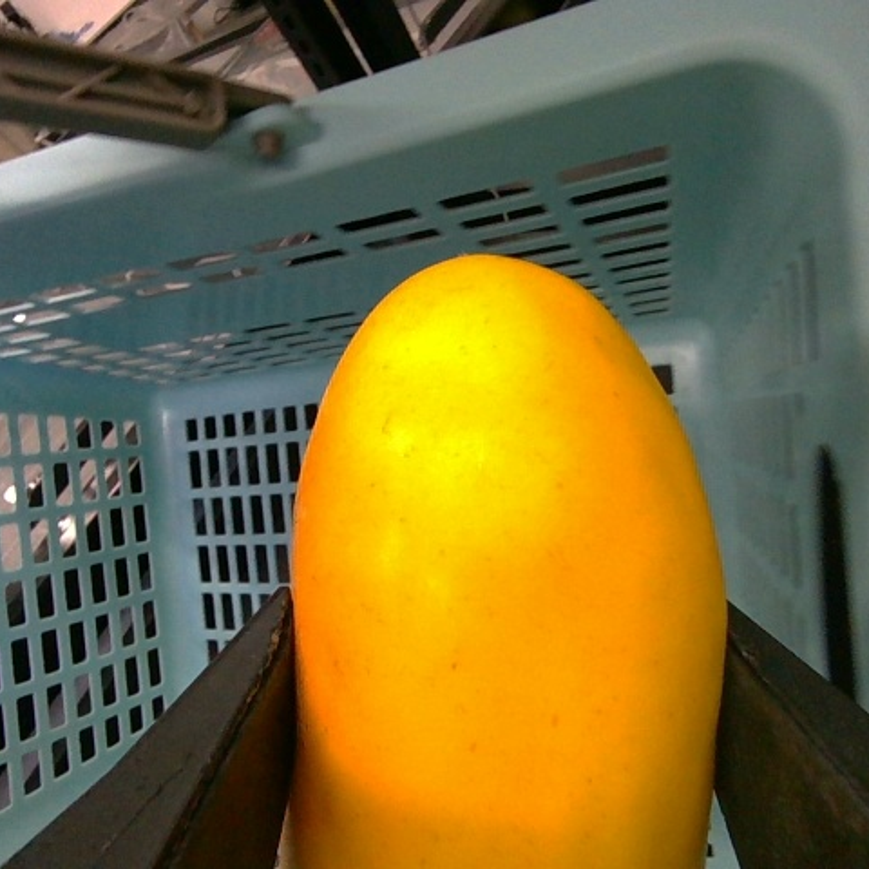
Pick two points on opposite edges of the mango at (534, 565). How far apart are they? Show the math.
Actual span ≈ 4.9 cm
Edge pixels: (292, 558), (720, 572)
Span in pixels = √((720 - 292)² + (572 - 558)²) = 428 px
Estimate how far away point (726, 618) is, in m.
0.082
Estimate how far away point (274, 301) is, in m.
0.247
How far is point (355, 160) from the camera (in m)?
0.152
